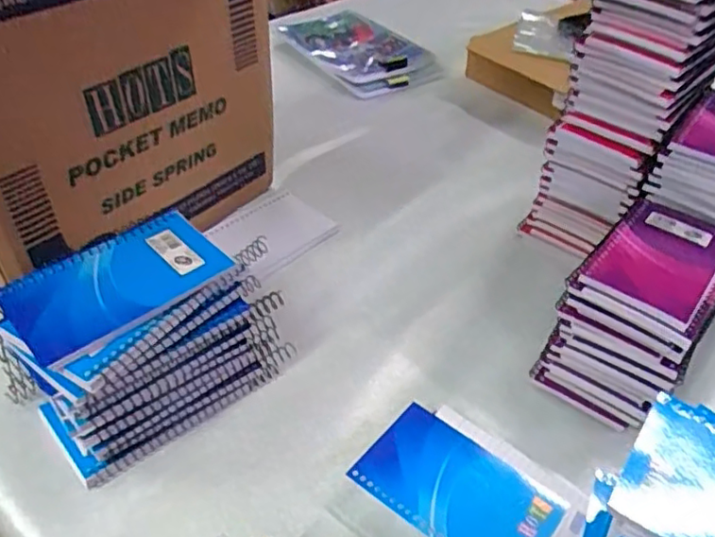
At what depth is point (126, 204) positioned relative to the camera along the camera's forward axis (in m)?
0.544

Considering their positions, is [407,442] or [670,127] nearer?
[407,442]

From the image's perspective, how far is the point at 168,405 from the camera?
1.449 feet

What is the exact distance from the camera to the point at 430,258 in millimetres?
621

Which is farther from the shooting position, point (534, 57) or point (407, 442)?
point (534, 57)

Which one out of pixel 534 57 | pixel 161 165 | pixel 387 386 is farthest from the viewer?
pixel 534 57

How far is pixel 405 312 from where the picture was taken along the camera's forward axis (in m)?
0.575

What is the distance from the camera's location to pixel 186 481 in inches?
16.84

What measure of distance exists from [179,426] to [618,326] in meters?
0.334

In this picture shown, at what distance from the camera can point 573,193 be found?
59.9 centimetres

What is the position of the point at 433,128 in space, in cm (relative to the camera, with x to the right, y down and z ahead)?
(10.2, -18.8, 82.6)

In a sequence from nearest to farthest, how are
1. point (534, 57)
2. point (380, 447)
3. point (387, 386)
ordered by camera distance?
1. point (380, 447)
2. point (387, 386)
3. point (534, 57)

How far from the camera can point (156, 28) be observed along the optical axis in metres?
0.484

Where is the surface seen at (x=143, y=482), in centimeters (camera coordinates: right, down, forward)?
(-14.7, 14.8, 42.7)

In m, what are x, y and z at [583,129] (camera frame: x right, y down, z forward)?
(0.207, -0.127, 0.555)

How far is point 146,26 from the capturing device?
477 millimetres

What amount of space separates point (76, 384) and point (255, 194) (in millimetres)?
354

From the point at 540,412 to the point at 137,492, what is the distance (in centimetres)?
30.7

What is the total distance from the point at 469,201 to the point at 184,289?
393 millimetres

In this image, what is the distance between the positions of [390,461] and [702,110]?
0.402m

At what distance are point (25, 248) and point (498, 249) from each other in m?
0.429

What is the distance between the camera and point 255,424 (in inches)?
18.24

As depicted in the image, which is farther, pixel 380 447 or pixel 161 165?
pixel 161 165
